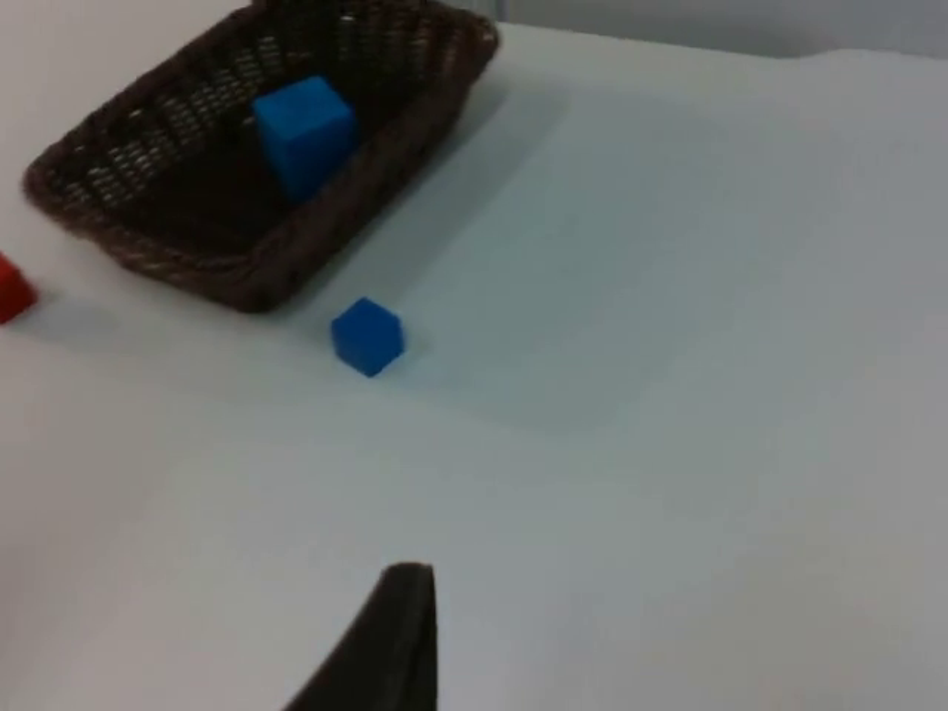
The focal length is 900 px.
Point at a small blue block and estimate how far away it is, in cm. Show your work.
Position in the image: (307, 126)
Opposite edges: (266, 156), (353, 113)
Size in pixels = √((353 − 266)² + (156 − 113)²) = 97 px
Physical size ≈ 6.7 cm
Distance = focal length × physical size ÷ size in pixels = 900 × 6.7 ÷ 97 = 62.2 cm
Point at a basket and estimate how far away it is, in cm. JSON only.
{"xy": [163, 178], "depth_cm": 62.7}
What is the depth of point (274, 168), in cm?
61.6
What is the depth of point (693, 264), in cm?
55.7
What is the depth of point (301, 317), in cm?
55.3
